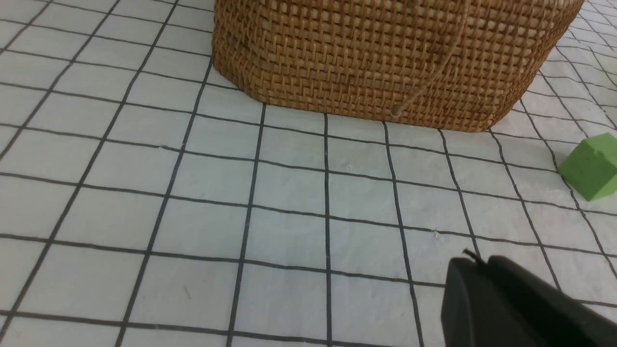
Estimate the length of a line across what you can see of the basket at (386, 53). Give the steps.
Actual size ≈ 25.4 cm
Edge pixels: (213, 66), (541, 66)
Size in the image = 541 - 213 = 328 px
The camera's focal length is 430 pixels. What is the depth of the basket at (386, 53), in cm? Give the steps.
Depth = focal length * actual size / size in the image = 430 * 25.4 / 328 = 33.3 cm
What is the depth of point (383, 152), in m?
0.320
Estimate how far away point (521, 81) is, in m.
0.338
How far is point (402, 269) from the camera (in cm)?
24.9
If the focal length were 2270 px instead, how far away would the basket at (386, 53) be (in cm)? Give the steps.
Depth = focal length * actual size / size in the image = 2270 * 25.4 / 328 = 175.8 cm
